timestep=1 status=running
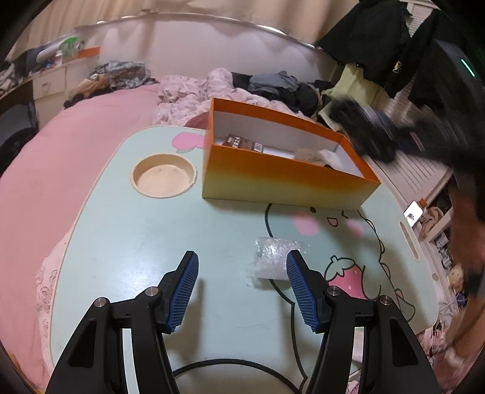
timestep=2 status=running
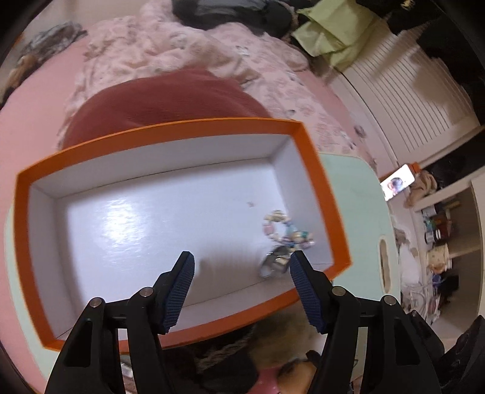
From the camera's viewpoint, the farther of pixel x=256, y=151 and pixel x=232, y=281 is pixel x=256, y=151.
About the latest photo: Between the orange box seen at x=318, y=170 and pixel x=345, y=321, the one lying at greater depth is the orange box seen at x=318, y=170.
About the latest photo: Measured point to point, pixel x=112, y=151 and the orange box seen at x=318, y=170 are 7 inches apart.
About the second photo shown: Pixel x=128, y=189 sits 6 inches from the camera.
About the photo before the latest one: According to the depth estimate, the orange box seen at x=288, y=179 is 8 inches from the camera.
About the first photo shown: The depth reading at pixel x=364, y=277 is 7 inches.
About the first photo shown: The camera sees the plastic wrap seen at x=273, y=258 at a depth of 6 inches.
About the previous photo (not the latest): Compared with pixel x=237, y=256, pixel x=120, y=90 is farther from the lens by 28 inches.
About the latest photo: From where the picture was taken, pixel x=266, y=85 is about 17 inches away.
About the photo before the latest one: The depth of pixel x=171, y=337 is 4 inches.
